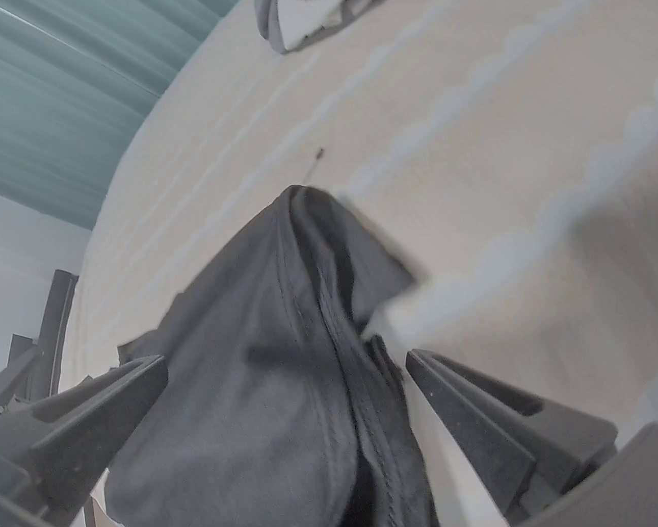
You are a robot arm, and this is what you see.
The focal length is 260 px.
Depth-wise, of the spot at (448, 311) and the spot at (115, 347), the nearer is the spot at (448, 311).
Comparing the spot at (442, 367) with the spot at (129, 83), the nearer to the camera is the spot at (442, 367).
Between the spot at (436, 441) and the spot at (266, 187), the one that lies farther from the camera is the spot at (266, 187).
